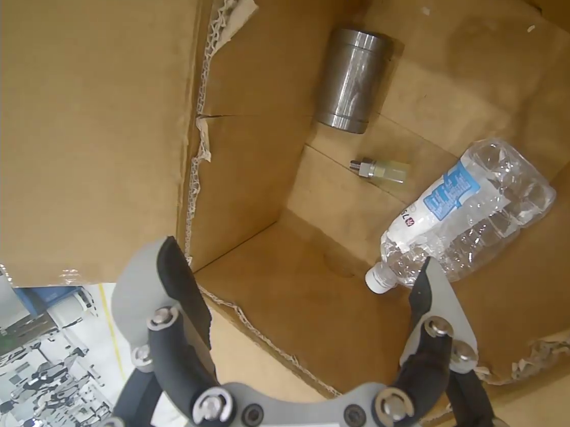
(1) In the real world, how wide is the metal cylinder?
Solution: The true width of the metal cylinder is 4.9 cm.
(2) what is distance of the small fitting to the camera
Solution: The distance between the lens and the small fitting is 24.3 cm.
(3) From the camera, how far is the metal cylinder?
Solution: The z-distance from the camera to the metal cylinder is 19.2 cm.
(4) Straight-line distance, the small fitting near [380, 169] to the metal cylinder near [352, 80]?
Solution: The distance from the small fitting to the metal cylinder is 8.4 cm.
